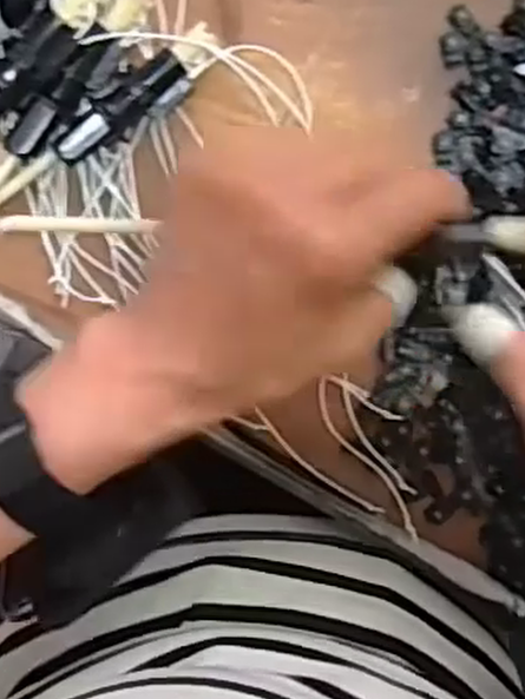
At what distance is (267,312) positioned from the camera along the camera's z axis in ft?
0.957

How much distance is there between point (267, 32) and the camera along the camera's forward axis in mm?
416

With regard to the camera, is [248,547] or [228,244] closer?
[228,244]

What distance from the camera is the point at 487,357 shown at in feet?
1.042

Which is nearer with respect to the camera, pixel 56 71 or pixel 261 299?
pixel 261 299

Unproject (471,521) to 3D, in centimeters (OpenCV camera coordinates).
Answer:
(9.5, 7.9, 42.1)

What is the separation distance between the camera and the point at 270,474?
0.411m

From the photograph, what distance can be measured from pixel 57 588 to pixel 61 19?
8.94 inches

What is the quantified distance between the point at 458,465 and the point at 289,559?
0.088m

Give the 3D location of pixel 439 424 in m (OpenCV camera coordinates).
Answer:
(0.080, 0.034, 0.420)

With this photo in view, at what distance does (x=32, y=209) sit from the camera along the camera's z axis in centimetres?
41.9

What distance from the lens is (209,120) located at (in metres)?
0.413

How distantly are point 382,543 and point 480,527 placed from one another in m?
0.046

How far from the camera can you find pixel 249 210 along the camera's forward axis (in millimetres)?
286

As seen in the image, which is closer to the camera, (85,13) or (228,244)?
(228,244)

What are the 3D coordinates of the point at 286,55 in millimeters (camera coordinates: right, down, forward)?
(10, -132, 418)

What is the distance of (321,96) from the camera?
41.7 cm

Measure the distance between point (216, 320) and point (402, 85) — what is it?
18.3cm

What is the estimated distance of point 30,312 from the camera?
0.420m

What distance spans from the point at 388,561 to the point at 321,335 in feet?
0.511

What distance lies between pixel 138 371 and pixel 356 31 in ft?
0.681
